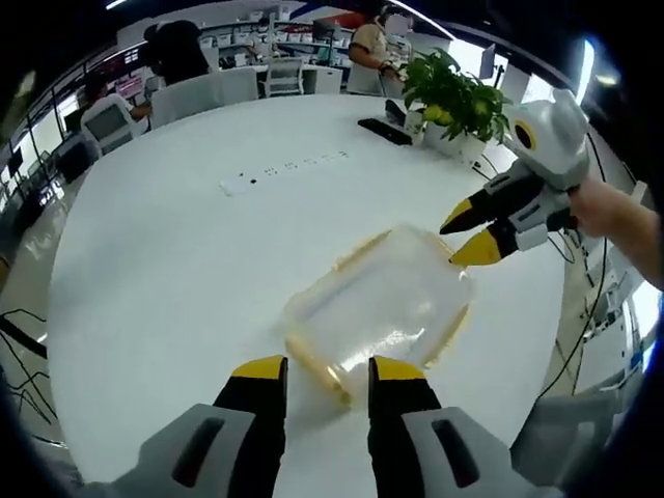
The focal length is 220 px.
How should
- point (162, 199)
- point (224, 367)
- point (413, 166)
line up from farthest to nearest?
point (413, 166), point (162, 199), point (224, 367)

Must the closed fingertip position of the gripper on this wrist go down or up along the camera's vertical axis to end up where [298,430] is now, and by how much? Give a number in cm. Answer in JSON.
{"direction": "down", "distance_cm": 10.7}

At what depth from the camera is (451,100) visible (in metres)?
0.400

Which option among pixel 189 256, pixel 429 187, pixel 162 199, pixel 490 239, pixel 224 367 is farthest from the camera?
pixel 429 187

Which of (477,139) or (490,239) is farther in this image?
(477,139)

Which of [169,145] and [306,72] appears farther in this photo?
[306,72]

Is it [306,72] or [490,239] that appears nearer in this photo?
[490,239]

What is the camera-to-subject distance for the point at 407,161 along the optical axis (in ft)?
1.561

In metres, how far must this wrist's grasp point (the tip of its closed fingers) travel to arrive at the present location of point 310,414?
0.103

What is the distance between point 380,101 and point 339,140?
0.714 meters

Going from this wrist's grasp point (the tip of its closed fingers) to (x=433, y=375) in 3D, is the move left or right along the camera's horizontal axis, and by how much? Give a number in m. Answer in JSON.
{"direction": "right", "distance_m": 0.117}

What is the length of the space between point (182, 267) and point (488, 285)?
443 mm

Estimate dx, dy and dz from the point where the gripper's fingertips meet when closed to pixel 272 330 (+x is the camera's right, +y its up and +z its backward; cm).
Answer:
(-5.5, -2.4, -8.4)

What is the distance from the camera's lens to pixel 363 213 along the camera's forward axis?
1.087ft

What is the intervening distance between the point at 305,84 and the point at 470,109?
3.061 meters

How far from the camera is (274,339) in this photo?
0.668 ft

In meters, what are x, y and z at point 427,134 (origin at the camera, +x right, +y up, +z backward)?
(0.304, 0.375, -0.549)

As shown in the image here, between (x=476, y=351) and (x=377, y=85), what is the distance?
145.6 centimetres

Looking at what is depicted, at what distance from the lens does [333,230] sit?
0.985 feet

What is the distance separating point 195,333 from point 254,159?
343mm

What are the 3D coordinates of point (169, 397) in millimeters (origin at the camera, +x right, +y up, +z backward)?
(-161, -143, -142)

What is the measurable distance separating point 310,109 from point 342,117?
128mm

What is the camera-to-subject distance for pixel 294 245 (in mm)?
277

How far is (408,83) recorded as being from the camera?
480 millimetres

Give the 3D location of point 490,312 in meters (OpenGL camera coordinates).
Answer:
(0.237, -0.082, -0.251)

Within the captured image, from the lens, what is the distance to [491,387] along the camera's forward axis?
184 millimetres

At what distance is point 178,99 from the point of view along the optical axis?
0.534m
